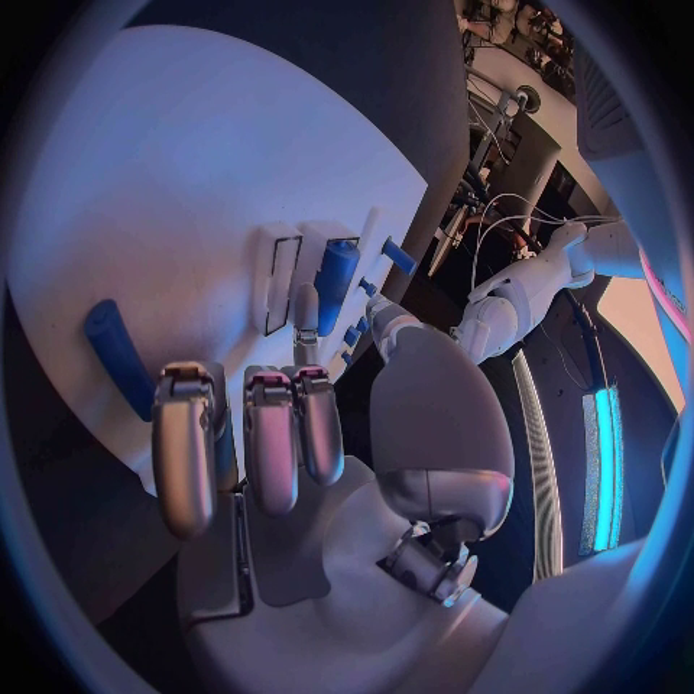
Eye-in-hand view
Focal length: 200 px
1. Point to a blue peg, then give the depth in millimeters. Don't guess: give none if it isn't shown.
(336,284), 121 millimeters
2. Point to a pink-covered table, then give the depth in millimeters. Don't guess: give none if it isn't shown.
none
